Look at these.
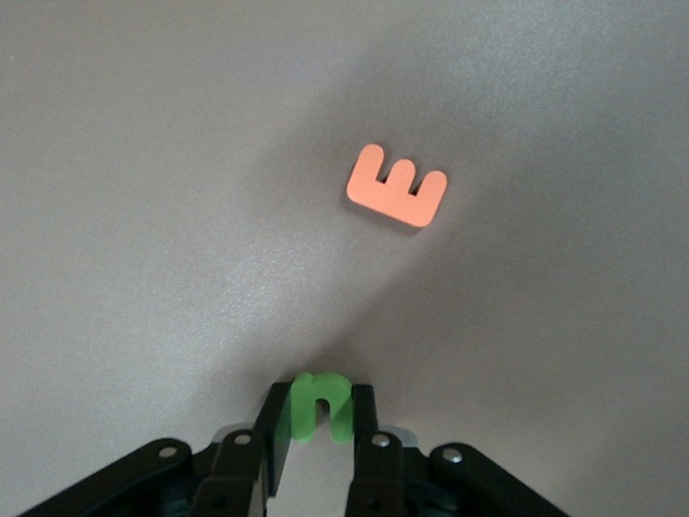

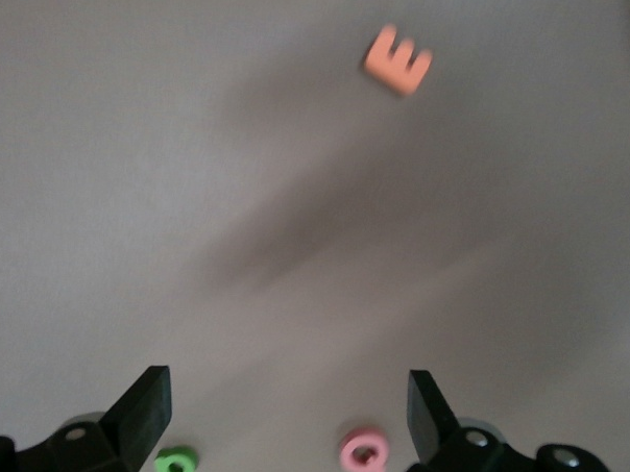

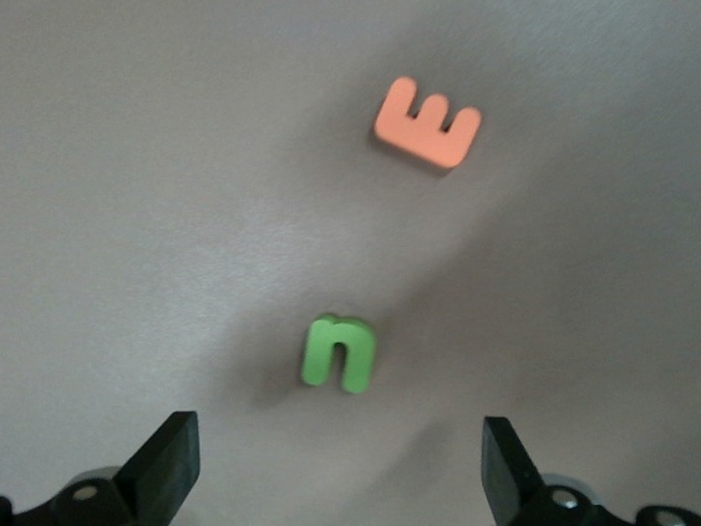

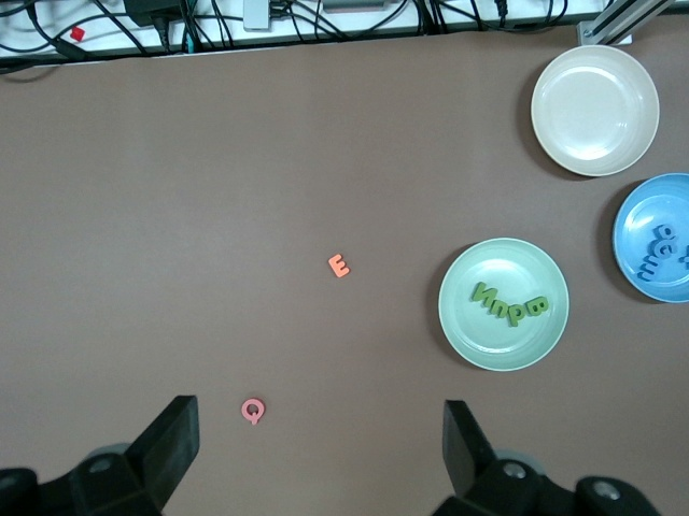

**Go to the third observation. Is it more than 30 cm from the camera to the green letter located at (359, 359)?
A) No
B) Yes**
A)

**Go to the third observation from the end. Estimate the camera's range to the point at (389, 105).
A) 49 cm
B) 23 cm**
B)

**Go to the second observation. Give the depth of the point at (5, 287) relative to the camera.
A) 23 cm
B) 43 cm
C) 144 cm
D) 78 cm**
A)

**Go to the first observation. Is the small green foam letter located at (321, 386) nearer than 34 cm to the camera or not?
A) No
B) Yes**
B)

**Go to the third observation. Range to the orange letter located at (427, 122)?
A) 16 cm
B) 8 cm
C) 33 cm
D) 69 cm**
A)

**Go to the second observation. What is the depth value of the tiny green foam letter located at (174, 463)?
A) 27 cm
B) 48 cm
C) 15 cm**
A)

